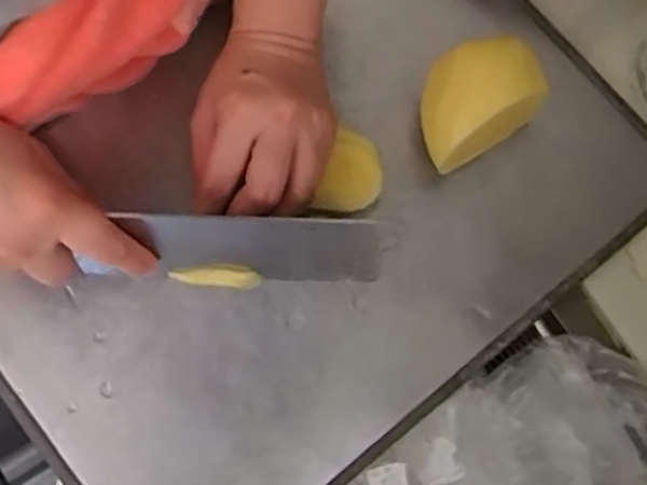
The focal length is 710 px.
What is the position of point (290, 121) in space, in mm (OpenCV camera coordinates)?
(-18, -67, 392)

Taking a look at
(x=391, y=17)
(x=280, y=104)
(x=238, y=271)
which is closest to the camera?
(x=280, y=104)

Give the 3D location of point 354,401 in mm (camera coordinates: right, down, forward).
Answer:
(18, 95, 421)

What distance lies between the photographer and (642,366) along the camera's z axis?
445mm

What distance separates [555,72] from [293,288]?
0.730 ft

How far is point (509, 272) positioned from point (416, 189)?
79 millimetres

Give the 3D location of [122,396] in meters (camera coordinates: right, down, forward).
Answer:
(-0.119, 0.091, 0.422)

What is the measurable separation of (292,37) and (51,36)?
0.14m

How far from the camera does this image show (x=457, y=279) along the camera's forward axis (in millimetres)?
444

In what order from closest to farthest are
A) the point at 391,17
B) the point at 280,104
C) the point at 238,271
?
the point at 280,104 → the point at 238,271 → the point at 391,17

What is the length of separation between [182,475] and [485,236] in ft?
0.77

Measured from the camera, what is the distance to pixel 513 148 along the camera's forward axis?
0.45 meters

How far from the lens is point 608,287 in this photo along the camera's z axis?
1.511ft

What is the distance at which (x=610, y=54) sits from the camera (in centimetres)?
49.6

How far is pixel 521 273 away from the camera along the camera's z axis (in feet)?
1.45

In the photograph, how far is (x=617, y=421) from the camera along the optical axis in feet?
1.43

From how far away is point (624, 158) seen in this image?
0.45m

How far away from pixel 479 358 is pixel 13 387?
0.28 meters

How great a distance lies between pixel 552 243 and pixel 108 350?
0.28 m

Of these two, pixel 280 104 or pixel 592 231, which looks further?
pixel 592 231

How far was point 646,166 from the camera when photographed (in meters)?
0.45

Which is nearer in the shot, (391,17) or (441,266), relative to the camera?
(441,266)

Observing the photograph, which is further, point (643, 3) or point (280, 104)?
point (643, 3)
